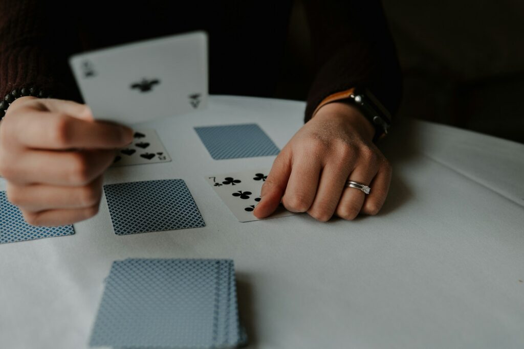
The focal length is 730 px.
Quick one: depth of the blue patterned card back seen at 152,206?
0.489 m.

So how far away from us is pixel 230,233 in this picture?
0.467 m.

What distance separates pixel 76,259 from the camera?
0.433 m.

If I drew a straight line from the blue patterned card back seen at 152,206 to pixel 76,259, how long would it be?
0.072 m.

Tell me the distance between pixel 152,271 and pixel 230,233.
0.069 m.

